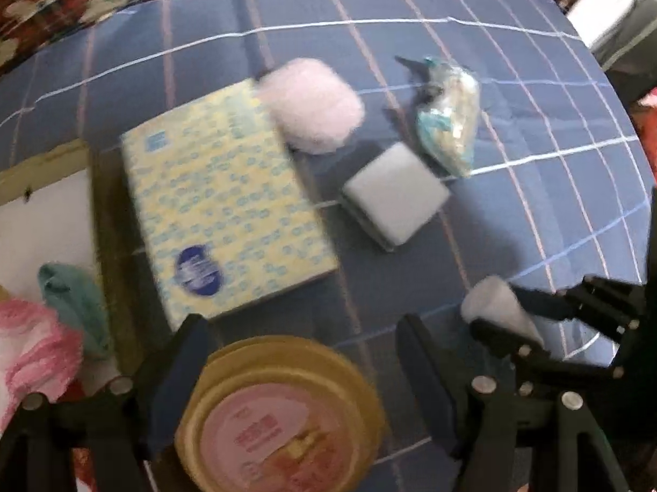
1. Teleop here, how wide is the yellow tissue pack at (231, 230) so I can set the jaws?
89 millimeters
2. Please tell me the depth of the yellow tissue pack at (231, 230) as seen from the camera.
162 millimeters
